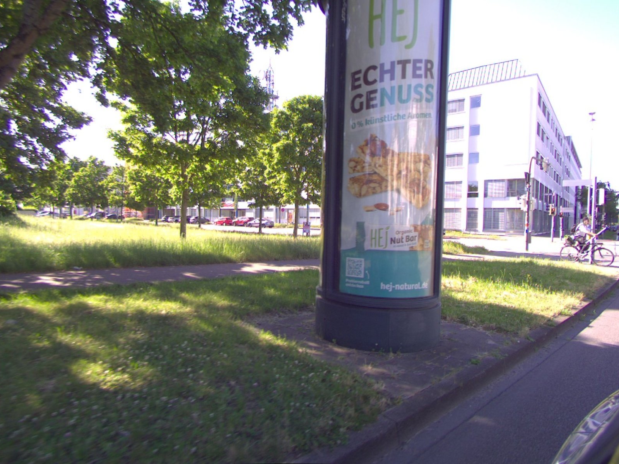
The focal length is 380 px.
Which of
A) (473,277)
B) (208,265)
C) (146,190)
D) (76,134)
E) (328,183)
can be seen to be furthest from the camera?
(146,190)

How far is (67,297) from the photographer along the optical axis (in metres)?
5.64

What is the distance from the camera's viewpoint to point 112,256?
937 centimetres

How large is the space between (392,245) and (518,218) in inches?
2034

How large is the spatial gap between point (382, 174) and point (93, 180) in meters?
58.4

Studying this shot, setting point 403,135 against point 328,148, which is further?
point 328,148

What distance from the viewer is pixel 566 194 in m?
81.8

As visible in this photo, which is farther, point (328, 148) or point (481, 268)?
point (481, 268)

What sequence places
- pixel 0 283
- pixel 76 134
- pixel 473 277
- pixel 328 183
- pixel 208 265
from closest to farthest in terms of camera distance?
pixel 328 183
pixel 0 283
pixel 473 277
pixel 208 265
pixel 76 134

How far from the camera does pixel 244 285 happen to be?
266 inches

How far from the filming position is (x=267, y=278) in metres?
7.62

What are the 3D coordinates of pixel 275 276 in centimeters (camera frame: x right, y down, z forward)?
(-70, 86, 775)

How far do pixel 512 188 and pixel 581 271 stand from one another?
4259cm

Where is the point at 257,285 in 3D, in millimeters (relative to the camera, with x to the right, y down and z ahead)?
(-916, 909, 6760)

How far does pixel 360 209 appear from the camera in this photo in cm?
425

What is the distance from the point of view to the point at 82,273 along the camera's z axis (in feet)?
25.9

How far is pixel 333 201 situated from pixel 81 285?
4.96m

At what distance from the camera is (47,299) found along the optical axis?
5535 millimetres

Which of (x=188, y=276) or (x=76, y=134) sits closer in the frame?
(x=188, y=276)

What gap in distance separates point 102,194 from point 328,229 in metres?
56.8

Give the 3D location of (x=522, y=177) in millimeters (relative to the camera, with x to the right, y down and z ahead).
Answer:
(26317, -6480, 49127)

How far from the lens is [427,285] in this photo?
7.09m

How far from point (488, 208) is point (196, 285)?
50.6 m
